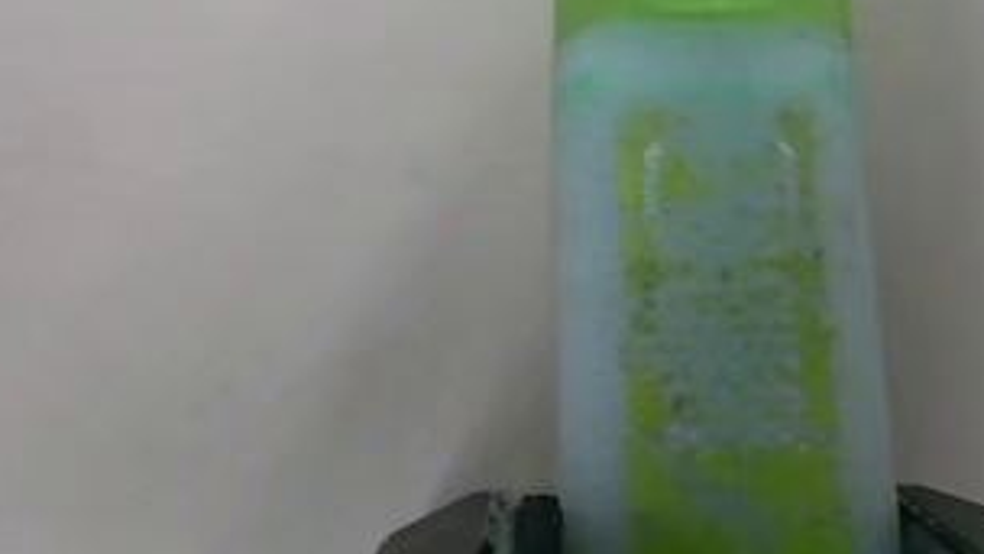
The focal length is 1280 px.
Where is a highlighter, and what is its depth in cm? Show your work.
Location: (713, 403)
Edges: (561, 401), (885, 391)
Span in pixels = √((885 − 561)² + (401 − 391)²) = 324 px
Physical span ≈ 2.2 cm
Distance = focal length × physical span / span in pixels = 1280 × 2.2 / 324 = 8.7 cm
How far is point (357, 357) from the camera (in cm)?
10.9
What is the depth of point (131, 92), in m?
0.118
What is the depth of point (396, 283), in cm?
11.1
